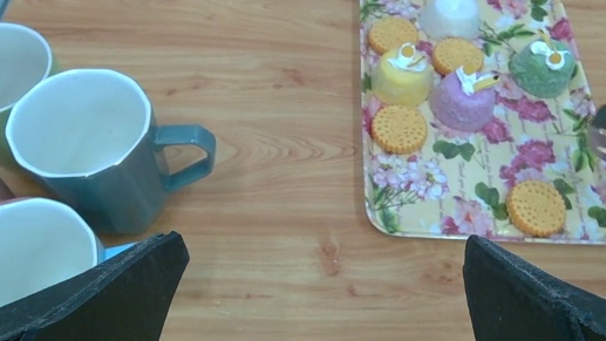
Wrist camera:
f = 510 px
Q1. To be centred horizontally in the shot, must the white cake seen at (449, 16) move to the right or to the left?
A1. Left

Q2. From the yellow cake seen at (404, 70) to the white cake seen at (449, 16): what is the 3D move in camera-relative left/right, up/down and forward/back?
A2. Right 50 millimeters, up 62 millimeters and forward 44 millimeters

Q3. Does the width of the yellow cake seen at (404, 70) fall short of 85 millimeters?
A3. Yes

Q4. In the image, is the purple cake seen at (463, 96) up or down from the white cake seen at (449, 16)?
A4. Down

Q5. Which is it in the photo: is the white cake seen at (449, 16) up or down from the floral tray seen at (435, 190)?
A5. Up

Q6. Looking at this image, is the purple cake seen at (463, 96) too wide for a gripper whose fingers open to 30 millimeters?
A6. Yes

